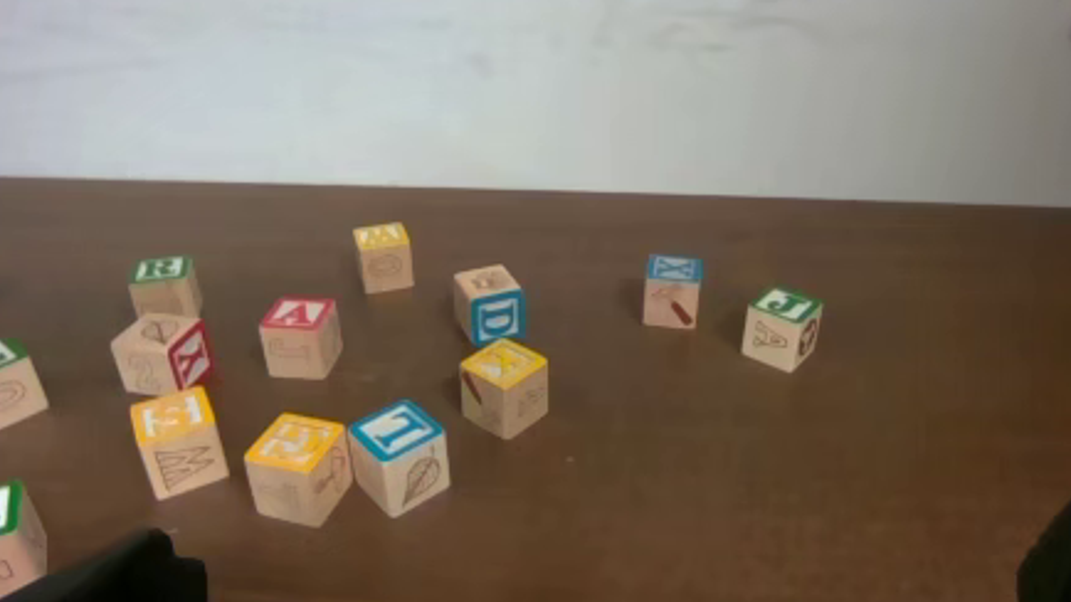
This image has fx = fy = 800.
gripper aperture needed for the block at <396, 437>?
Just about 4.3 centimetres.
Tell me how far into the scene the block at <396, 437> sits, measured from the camera.
33.1 centimetres from the camera.
